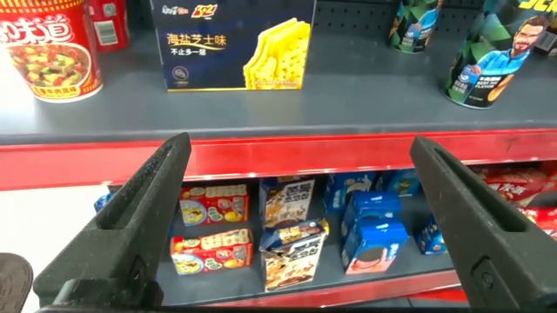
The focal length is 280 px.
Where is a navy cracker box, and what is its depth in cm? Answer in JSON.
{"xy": [235, 42], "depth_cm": 29.2}
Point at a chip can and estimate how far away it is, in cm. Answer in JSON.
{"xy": [412, 27], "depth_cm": 44.8}
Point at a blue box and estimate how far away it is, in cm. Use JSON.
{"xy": [378, 237], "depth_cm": 53.1}
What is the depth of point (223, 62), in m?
0.304
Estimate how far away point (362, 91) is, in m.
0.358
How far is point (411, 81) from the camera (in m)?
0.394
